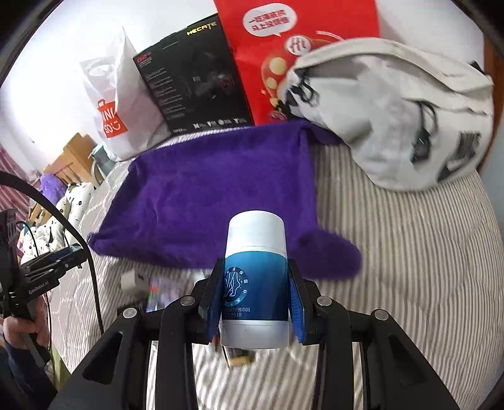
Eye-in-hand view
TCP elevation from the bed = 2.6 in
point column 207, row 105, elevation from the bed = 2.6 in
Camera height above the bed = 7.5 in
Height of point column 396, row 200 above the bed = 0.0 in
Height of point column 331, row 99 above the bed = 3.9 in
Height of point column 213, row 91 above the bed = 3.6 in
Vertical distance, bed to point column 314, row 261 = 1.2 in
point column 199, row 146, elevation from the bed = 1.0 in
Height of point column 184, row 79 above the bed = 5.3 in
